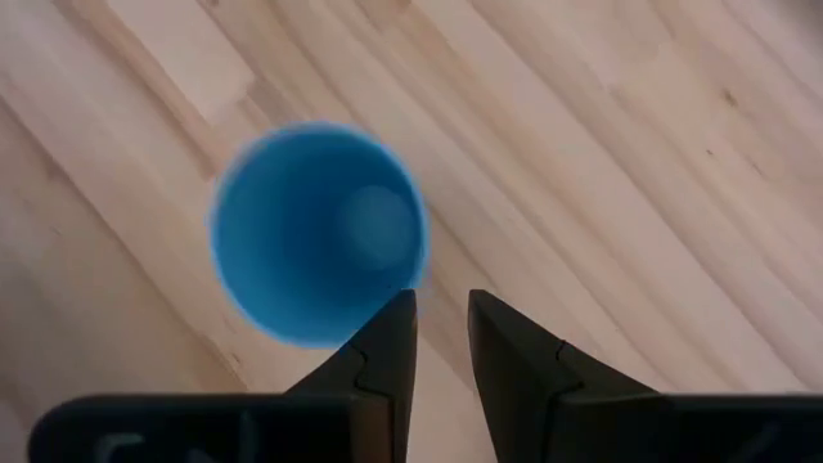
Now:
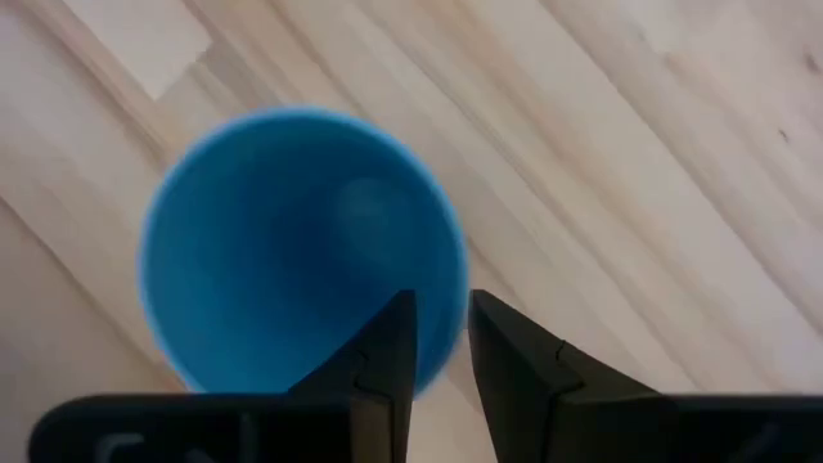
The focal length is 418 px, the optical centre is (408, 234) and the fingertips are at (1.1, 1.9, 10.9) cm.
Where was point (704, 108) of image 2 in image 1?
[645, 132]
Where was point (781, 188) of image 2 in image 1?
[712, 199]
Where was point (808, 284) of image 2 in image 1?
[740, 282]
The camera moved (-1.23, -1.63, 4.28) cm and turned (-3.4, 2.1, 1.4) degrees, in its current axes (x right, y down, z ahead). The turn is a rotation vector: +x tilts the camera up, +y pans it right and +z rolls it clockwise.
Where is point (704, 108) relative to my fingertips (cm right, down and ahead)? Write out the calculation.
Same point in image 1: (645, 132)
Lens distortion: small
With the camera's turn undone = (645, 132) rotated by (3.4, -2.1, -1.4) degrees = (626, 102)
Shift in x = 626 - 704 = -78 px
Pixels from centre = 626 - 408 = 218 px
Depth = (focal length * move right - pixels from centre * move ahead) / shift = (418 * (-1.23) - 218 * 4.28) / (-78) = (-514.14 - 933.04) / (-78) = -1447.18 / (-78) = 18.6 cm
Right of the camera: about 13.3 cm
Down from the camera: about -5.7 cm
From the fingertips = (right, down, depth) - fingertips = (13.3, -5.7, 18.6) - (1.1, 1.9, 10.9) = (12.2, -7.6, 7.7) cm
Between the fingers? no
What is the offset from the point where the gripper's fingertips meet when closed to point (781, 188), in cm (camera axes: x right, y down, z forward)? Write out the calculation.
Same point in image 1: (712, 199)
Lens distortion: small
With the camera's turn undone = (712, 199) rotated by (3.4, -2.1, -1.4) degrees = (690, 168)
Shift in x = 690 - 781 = -91 px
Pixels from centre = 690 - 408 = 282 px
Depth = (focal length * move right - pixels from centre * move ahead) / shift = (418 * (-1.23) - 282 * 4.28) / (-91) = (-514.14 - 1206.96) / (-91) = -1721.1 / (-91) = 18.9 cm
Right of the camera: about 17.1 cm
Down from the camera: about -2.1 cm
From the fingertips = (right, down, depth) - fingertips = (17.1, -2.1, 18.9) - (1.1, 1.9, 10.9) = (16.0, -4.0, 8.0) cm
Between the fingers? no
